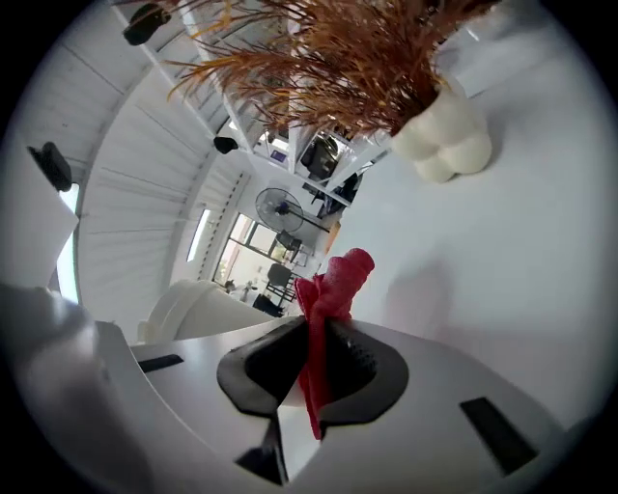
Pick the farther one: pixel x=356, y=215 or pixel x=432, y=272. pixel x=356, y=215
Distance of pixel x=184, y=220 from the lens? 81.3 inches
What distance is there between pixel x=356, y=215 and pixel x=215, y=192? 152.8 inches
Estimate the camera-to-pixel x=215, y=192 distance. 118.3 inches
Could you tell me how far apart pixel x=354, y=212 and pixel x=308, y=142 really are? 43.1 inches
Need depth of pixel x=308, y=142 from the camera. 42.7 inches
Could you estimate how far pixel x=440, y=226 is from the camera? 4.7 inches
